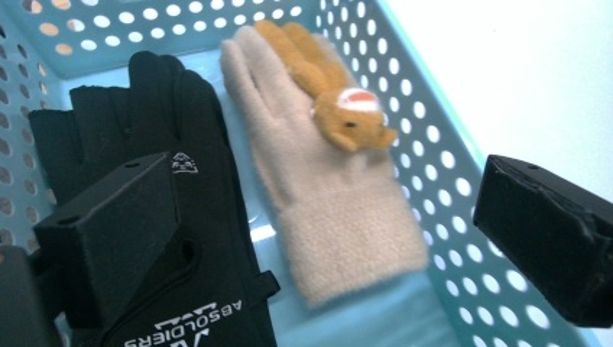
[request] distance camera the surface at 440,107
(in centimetres) Number only.
[reply] 15.1
[request] i need the depth for the surface at 428,181
(in centimetres) Number only.
[reply] 17.0
[request] From the camera's point of view, is the surface at 201,236 or the surface at 282,84 farther away?
[reply] surface at 282,84
[request] How far does the surface at 88,64 lie from the point of view of this shot (centimetres)? Number only.
[reply] 21.9
[request] What's the distance from my viewpoint to the surface at 275,315 (centimetres)? Number only.
[reply] 17.4
[request] depth from camera for the surface at 372,246
(in centimetres) Number only.
[reply] 15.7
[request] In the actual world, the surface at 275,315 is how far from the surface at 440,107 (centimetres)? Number only.
[reply] 14.0
